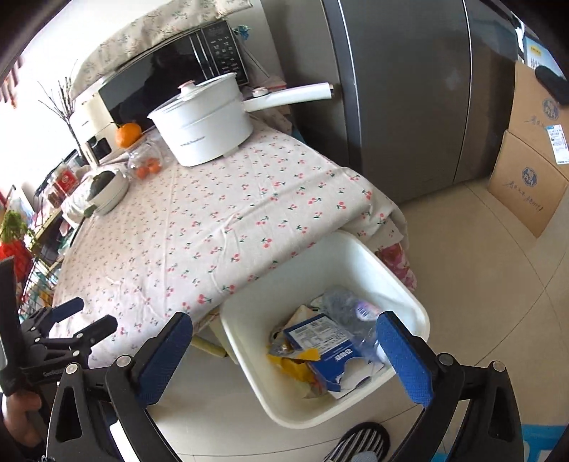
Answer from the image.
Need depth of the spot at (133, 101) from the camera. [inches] 18.7 inches.
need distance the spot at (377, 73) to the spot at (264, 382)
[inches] 22.3 inches.
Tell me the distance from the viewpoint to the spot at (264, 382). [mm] 227 millimetres.
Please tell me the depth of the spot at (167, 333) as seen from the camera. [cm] 8.1 centimetres.
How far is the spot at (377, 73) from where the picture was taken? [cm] 33.4 centimetres.
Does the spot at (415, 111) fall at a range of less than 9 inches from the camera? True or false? False.
